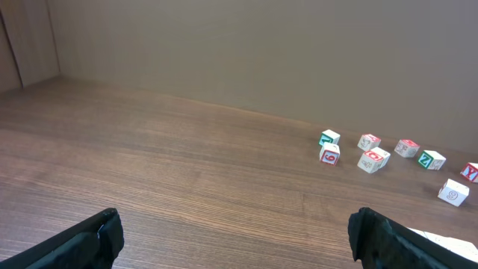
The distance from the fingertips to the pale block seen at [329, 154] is 16.0in.
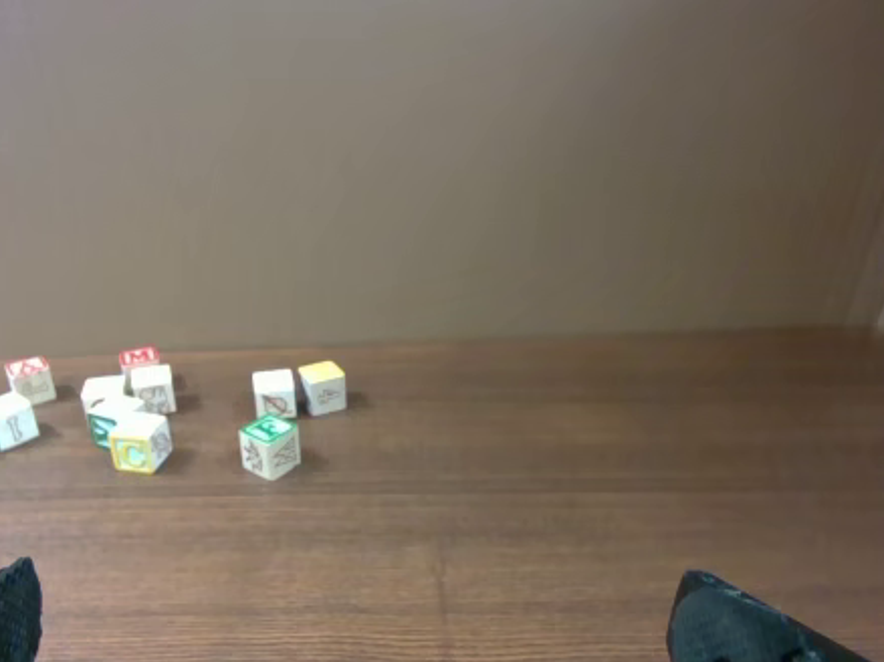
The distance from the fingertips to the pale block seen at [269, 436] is 13.5in.
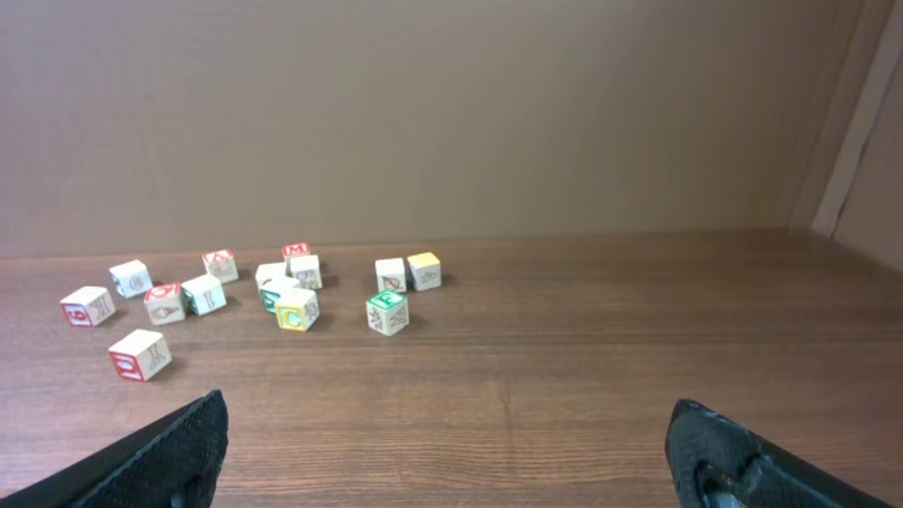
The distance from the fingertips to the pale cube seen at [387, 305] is 13.5in.
